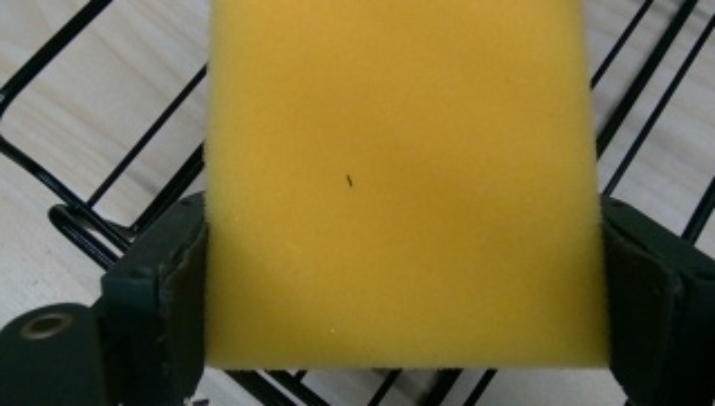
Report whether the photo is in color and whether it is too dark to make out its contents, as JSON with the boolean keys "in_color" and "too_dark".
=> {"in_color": true, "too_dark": false}
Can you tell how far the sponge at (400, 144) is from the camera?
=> 8.4 cm
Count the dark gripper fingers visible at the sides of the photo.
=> There are two dark gripper fingers.
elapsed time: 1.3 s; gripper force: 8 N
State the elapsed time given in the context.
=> The elapsed time is 1.3 s.
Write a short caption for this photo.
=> Yellow foam block between dark gripper fingers
